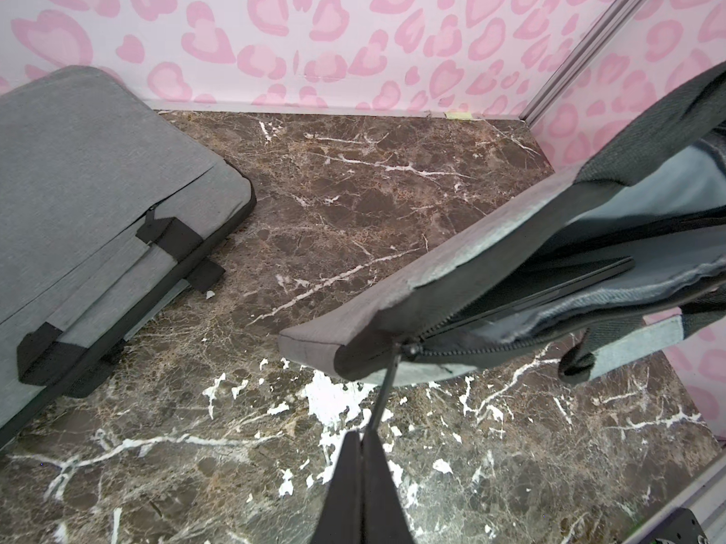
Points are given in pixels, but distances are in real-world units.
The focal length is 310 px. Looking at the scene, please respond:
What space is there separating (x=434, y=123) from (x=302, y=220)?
0.376 m

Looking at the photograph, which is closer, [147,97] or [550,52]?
[147,97]

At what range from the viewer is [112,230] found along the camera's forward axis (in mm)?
329

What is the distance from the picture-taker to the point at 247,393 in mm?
342

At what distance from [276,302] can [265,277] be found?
0.035 meters

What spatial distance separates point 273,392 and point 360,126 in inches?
17.69

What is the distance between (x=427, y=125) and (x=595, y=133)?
1.249ft

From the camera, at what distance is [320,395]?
1.194 ft

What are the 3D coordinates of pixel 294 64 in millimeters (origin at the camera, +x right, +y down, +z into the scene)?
(-113, -318, 503)

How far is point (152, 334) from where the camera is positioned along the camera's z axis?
0.337 meters

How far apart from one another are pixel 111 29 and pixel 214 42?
120 mm

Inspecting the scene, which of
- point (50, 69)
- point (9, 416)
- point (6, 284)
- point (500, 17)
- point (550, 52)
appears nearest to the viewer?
point (9, 416)

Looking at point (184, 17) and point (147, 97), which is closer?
point (184, 17)

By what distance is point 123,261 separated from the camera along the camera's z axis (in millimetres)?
320

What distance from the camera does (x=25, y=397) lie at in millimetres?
257

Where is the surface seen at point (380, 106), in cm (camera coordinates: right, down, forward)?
(3.5, -31.6, 63.0)

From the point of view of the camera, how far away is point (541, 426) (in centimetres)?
43.7

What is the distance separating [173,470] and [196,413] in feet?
0.160

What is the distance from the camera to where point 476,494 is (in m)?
0.373

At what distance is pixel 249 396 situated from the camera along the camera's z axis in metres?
0.341

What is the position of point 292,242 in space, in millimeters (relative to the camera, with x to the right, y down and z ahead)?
(-100, -39, 433)

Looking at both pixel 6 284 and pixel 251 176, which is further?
pixel 251 176

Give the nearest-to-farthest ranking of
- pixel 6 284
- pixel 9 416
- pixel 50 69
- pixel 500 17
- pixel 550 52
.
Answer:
pixel 9 416
pixel 6 284
pixel 50 69
pixel 500 17
pixel 550 52
